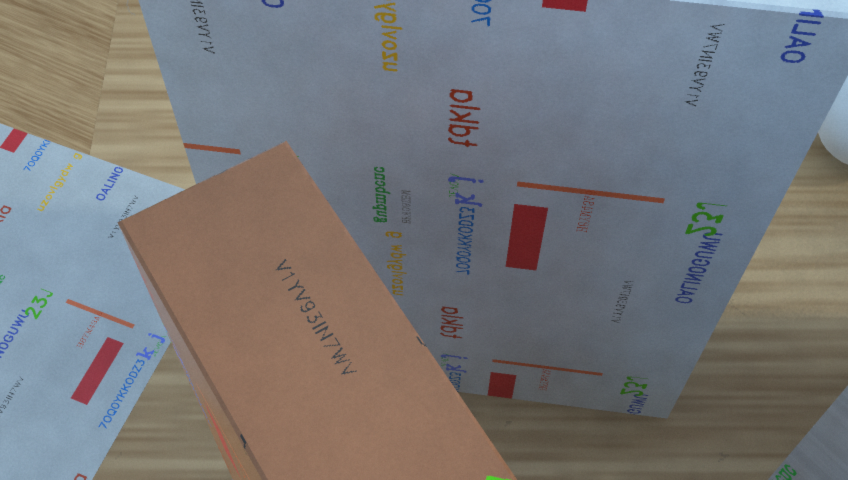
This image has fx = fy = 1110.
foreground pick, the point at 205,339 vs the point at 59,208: the point at 205,339
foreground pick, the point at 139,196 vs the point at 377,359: the point at 377,359
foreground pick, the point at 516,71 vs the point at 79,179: the point at 516,71
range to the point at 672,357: 14.1 inches
